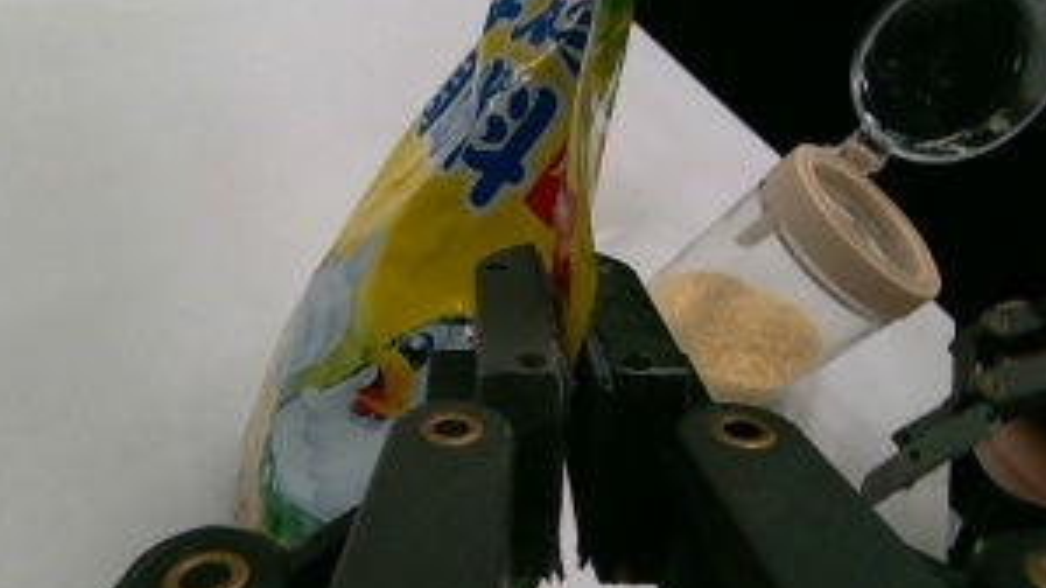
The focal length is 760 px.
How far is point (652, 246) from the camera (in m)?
0.391
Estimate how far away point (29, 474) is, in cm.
17.5
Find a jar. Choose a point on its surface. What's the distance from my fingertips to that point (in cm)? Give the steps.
Where the fingertips would meet: pixel (541, 344), depth ≈ 11.2 cm
Jar: pixel (802, 271), depth ≈ 29.1 cm
Ahead = object depth − fingertip depth = 29.1 − 11.2 = 17.9 cm
Right of the fingertips ≈ 11.8 cm
Down from the fingertips ≈ -1.8 cm
Distance = √(ahead² + right² + down²) = √(17.9² + 11.8² + (-1.8)²) = 21.5 cm
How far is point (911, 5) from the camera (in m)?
0.311
